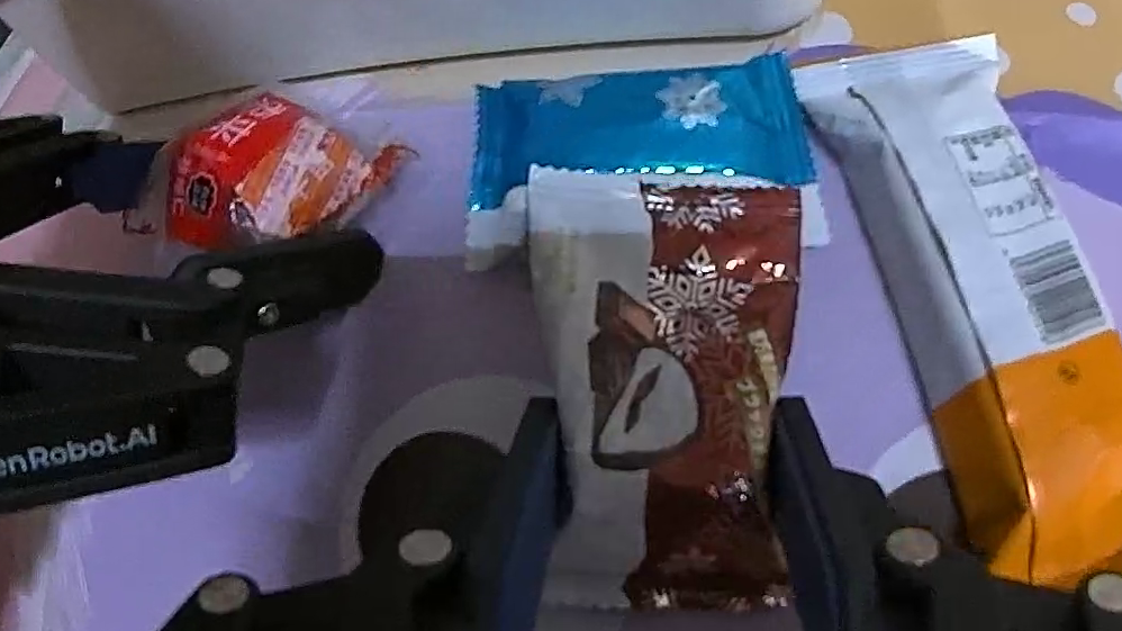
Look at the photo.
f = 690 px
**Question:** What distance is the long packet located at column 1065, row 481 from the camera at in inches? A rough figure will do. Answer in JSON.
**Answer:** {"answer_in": 4}

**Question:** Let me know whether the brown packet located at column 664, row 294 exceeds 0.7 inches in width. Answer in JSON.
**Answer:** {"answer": true}

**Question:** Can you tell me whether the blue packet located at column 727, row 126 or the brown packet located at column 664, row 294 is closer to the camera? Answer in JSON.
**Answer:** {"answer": "brown packet"}

